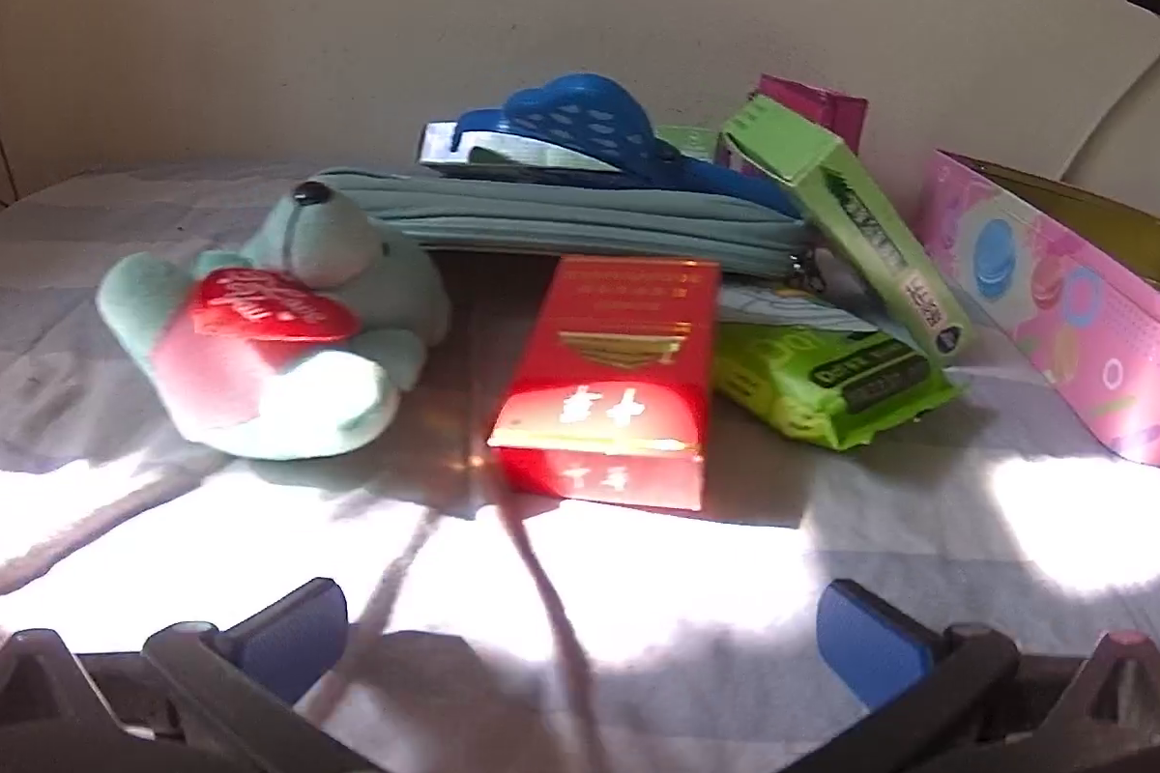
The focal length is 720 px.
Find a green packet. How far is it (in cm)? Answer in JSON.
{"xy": [831, 373], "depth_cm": 22.1}
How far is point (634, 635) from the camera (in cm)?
16.7
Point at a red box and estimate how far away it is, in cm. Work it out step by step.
Pixel: (615, 384)
Edges: (515, 370), (710, 389)
Span in pixels = √((710 − 515)² + (389 − 370)²) = 196 px
Real span ≈ 5.5 cm
Depth = focal length × real span ÷ span in pixels = 720 × 5.5 ÷ 196 = 20.2 cm
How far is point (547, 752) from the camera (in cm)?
13.9
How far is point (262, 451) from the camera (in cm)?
18.4
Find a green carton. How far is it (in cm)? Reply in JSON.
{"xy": [850, 229], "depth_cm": 24.4}
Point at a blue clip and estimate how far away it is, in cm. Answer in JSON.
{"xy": [581, 117], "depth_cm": 27.7}
